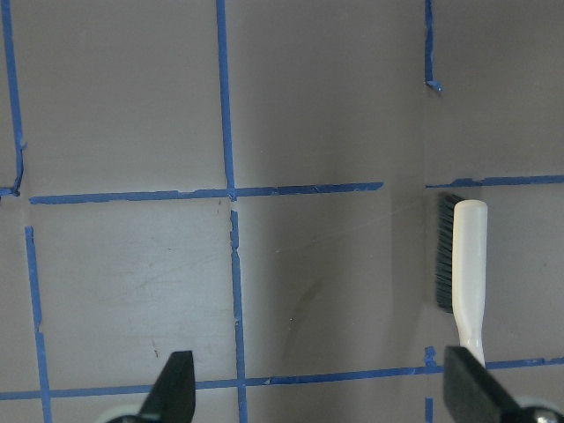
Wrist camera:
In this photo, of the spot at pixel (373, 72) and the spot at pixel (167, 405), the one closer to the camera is the spot at pixel (167, 405).
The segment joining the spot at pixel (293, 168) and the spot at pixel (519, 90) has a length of twenty-nine centimetres.
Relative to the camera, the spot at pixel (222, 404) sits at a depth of fifty-two centimetres.
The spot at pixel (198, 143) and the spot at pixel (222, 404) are thirty-three centimetres apart.
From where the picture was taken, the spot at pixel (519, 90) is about fifty centimetres away.
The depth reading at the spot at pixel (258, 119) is forty-eight centimetres.
